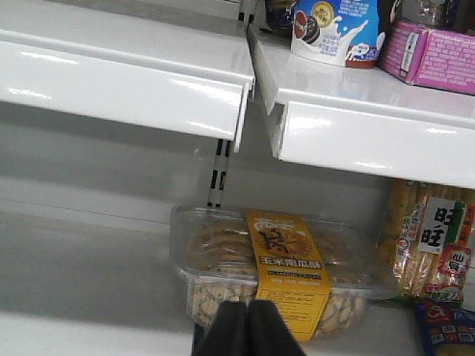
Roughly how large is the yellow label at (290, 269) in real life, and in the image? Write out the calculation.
Physical size ≈ 15.2 cm
Opposite edges: (283, 215), (300, 341)
Apparent size = sqrt((300 - 283)^2 + (341 - 215)^2) = 127 px
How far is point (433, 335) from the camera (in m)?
0.538
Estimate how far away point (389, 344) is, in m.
0.550
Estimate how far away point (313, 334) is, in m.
0.509
